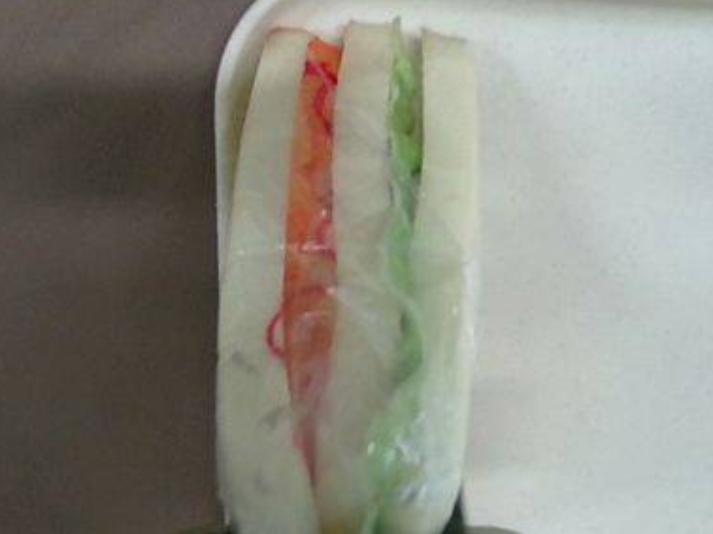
Query: the depth at the spot at (x=395, y=178) (m)?
Result: 0.13 m
Query: Checking: how far is the sandwich at (x=348, y=323) from my camera right now (m)?
Result: 0.12 m
Query: What's the camera's distance to the spot at (x=38, y=338) (m)?
Result: 0.21 m
